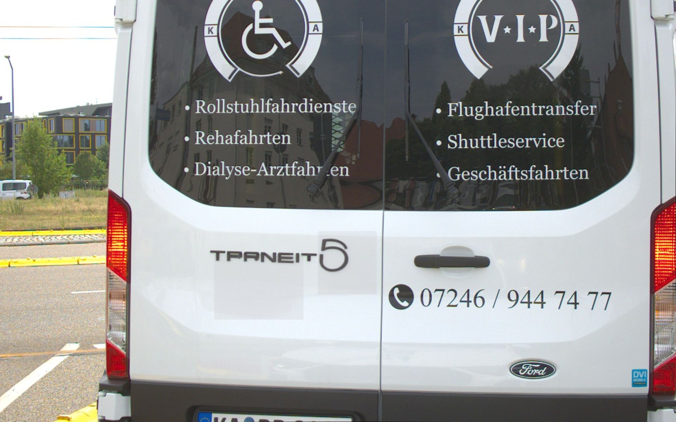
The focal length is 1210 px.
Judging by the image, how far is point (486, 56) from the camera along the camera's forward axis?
3.85 m

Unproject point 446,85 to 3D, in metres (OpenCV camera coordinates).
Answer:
(0.35, -0.38, 3.82)

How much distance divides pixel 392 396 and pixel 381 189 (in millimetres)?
647

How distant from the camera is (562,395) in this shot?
12.2 feet

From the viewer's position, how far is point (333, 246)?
3843 mm

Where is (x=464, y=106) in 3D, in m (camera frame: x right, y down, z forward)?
(0.41, -0.32, 3.84)

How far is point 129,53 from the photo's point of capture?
400cm

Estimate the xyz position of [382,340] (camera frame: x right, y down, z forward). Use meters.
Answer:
(0.15, 0.42, 3.80)

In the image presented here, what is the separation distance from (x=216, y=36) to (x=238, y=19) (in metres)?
0.13

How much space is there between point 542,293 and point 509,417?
1.30 ft

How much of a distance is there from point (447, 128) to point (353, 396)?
2.93 feet

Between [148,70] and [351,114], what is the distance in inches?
28.5

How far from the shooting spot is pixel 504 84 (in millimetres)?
3765

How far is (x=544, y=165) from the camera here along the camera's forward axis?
3.75m

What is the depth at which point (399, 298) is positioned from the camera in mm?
3829

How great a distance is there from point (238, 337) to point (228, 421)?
0.27 meters

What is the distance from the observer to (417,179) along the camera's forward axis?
3.82 m

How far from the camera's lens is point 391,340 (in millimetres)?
3807
